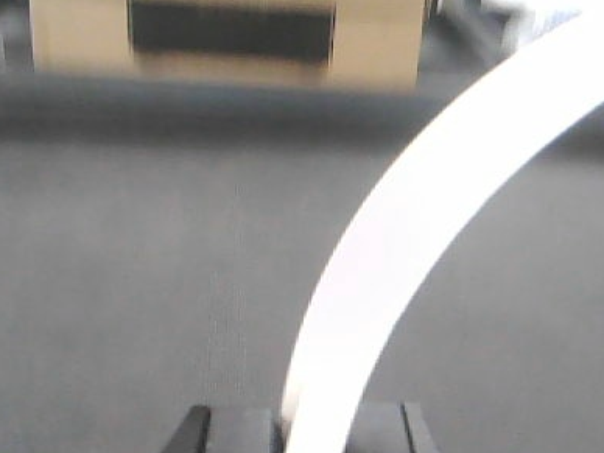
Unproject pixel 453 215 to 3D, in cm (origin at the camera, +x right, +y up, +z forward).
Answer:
(1.7, 0.1, 8.8)

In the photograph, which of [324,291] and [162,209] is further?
[162,209]

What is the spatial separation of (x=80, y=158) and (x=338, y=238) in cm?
32.7

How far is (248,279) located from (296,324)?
0.252 feet

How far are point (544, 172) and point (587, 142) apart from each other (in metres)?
0.093

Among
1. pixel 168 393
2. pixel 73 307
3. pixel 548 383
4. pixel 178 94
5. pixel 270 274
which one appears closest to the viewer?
pixel 168 393

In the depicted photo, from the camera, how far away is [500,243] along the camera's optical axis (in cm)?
76.7

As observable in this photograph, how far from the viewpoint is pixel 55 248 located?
2.282 feet

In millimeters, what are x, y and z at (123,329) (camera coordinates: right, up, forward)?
(-139, -80, 596)

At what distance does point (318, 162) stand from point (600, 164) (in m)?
0.354

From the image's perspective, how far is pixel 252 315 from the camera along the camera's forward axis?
624mm

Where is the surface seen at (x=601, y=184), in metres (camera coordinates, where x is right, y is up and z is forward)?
(0.350, 0.049, 0.907)

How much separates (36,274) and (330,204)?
0.305 metres

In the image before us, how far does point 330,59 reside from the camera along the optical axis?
930 mm

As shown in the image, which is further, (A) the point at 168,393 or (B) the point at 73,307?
(B) the point at 73,307

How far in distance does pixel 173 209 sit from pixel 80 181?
0.118 meters

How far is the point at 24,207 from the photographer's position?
2.502 ft

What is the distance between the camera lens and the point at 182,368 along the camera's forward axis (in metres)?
0.560

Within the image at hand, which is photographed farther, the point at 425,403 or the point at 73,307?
the point at 73,307

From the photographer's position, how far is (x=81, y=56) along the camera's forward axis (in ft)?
2.967

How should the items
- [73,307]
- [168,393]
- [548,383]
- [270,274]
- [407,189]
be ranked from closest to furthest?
[407,189], [168,393], [548,383], [73,307], [270,274]

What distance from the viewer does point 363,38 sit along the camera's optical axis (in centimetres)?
92.2

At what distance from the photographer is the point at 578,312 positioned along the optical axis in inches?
26.32
